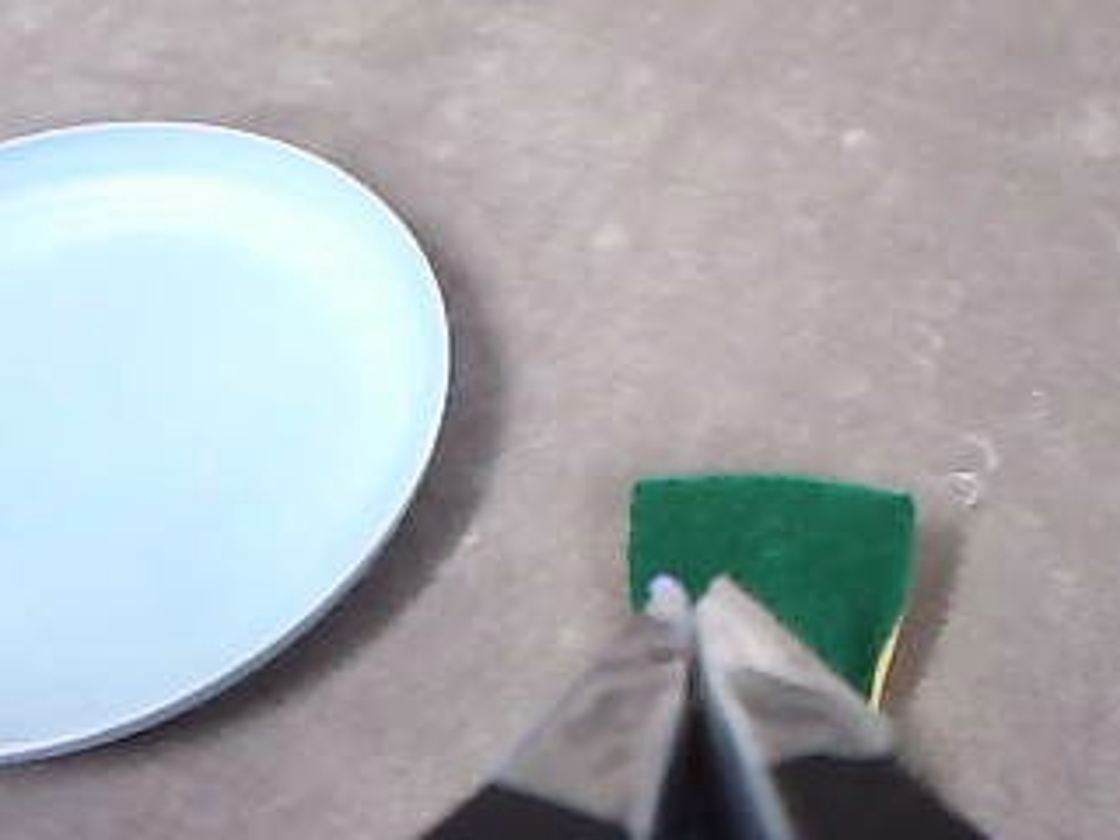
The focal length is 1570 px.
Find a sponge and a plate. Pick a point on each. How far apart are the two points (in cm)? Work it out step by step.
Sponge: at (820, 547), depth ≈ 35.9 cm
Plate: at (57, 432), depth ≈ 42.5 cm
Gap across the image ≈ 20.1 cm
Depth gap = 42.5 − 35.9 = 6.6 cm
Straight-line distance = √(gap across the image² + depth gap²) = √(20.1² + 6.6²) = 21.2 cm
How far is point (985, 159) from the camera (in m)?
0.48
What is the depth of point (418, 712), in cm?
37.6
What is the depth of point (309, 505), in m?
0.41
